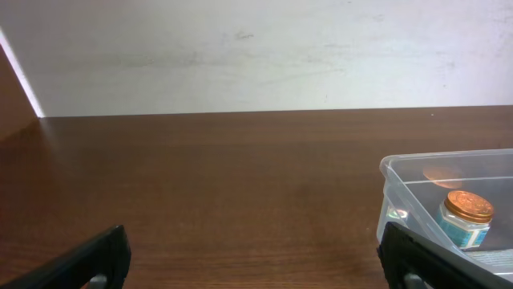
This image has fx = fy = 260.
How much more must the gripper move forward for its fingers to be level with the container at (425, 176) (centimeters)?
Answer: Roughly 15.7 centimeters ahead of the tips.
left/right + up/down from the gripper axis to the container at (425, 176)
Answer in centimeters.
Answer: It's 17.5 centimeters right and 7.5 centimeters down in the gripper's frame.
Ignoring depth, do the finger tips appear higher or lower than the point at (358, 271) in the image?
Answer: The finger tips are higher in the image.
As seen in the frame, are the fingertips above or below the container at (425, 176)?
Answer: In the frame, the fingertips are below the container at (425, 176).
